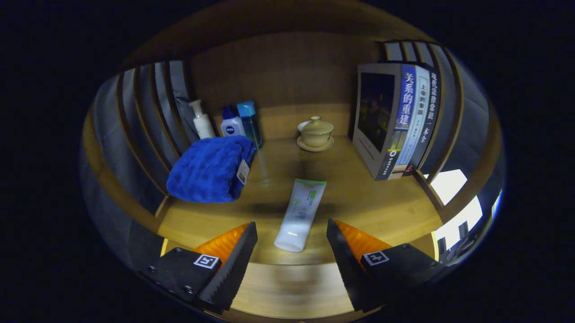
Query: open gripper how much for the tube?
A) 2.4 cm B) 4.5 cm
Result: B)
